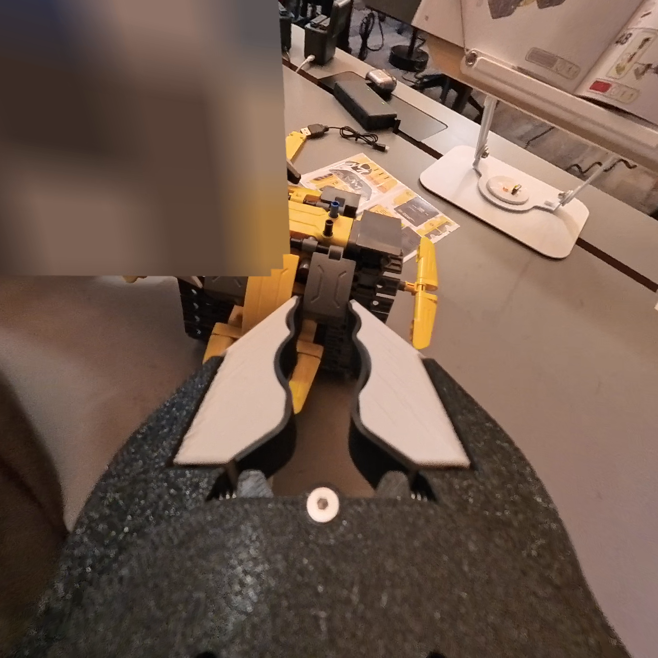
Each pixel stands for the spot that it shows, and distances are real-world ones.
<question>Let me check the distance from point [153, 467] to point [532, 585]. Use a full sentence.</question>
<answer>Measured in 3D, the distance from point [153, 467] to point [532, 585] is 2.9 inches.</answer>
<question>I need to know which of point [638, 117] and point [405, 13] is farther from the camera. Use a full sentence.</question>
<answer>Of point [638, 117] and point [405, 13], the more remote from the camera is point [405, 13].</answer>
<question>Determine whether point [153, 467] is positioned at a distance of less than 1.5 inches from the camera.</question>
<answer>nope</answer>
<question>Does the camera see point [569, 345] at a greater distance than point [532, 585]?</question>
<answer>yep</answer>
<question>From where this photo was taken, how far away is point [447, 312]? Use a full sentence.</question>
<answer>The distance between the camera and point [447, 312] comes out to 11.6 inches.</answer>
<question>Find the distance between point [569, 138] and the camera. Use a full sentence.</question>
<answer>Measured from the camera, point [569, 138] is 88.9 inches away.</answer>
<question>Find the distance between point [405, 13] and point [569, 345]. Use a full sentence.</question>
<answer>The estimated distance from point [569, 345] to point [405, 13] is 15.9 inches.</answer>
